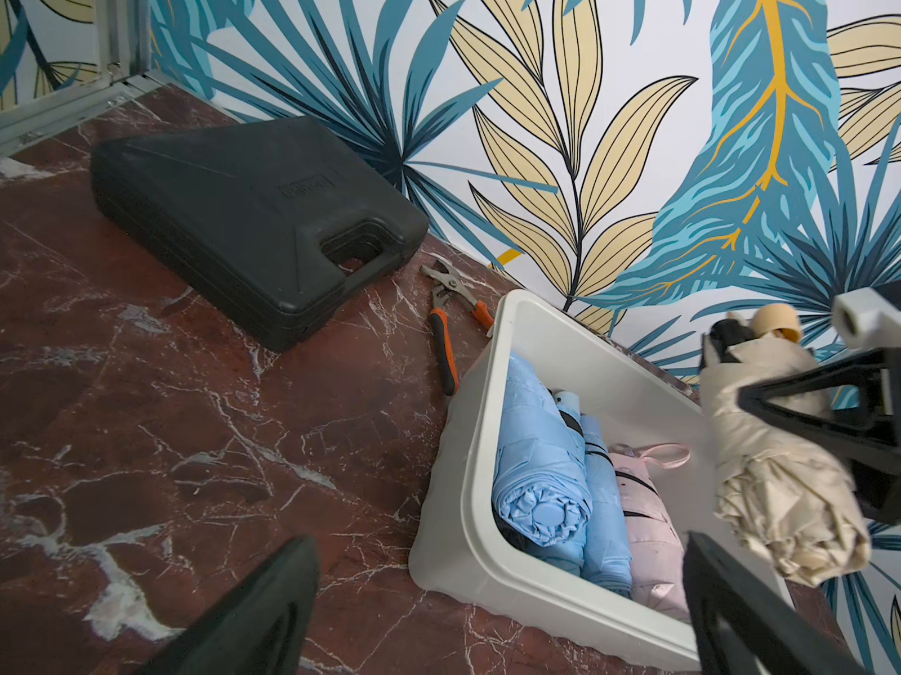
Query: Please check if the fingers are aligned to the light-blue fabric umbrella @ x=540, y=481 within 4.9 cm.
Result: Nope.
Query: I'm aiming for the pliers: left or right from here?
Result: left
Query: Relative to the gripper, how far over to the left or right is the off-white plastic storage box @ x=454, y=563? Measure in centimeters. Number only. Use signs: + is left.
Result: +2.5
Query: how far do I still have to push forward to be even with the pliers
Measure in centimeters. Number only.
Result: 42.3
